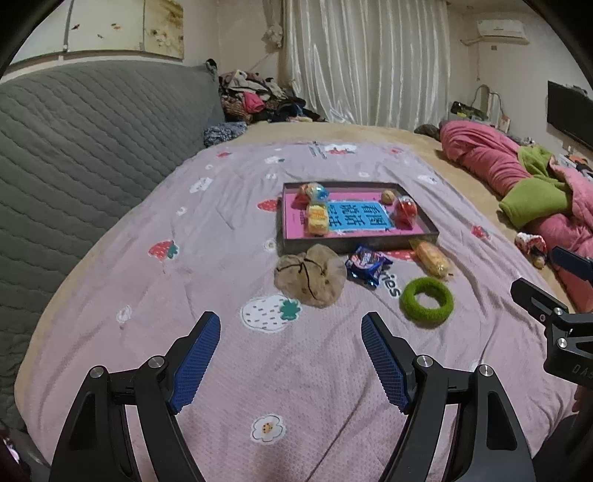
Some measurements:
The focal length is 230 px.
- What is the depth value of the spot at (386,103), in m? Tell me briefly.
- The estimated depth of the spot at (386,103) from the camera is 2.20 metres.
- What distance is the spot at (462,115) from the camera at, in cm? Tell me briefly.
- The camera sees the spot at (462,115) at a depth of 196 centimetres.
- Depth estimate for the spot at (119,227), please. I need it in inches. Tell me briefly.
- The spot at (119,227) lies at roughly 19 inches from the camera.
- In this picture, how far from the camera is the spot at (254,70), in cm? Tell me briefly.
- The spot at (254,70) lies at roughly 199 centimetres from the camera.
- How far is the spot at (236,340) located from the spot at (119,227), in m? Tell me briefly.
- The straight-line distance between the spot at (236,340) and the spot at (119,227) is 0.48 metres.
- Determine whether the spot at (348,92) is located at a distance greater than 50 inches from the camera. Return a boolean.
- true
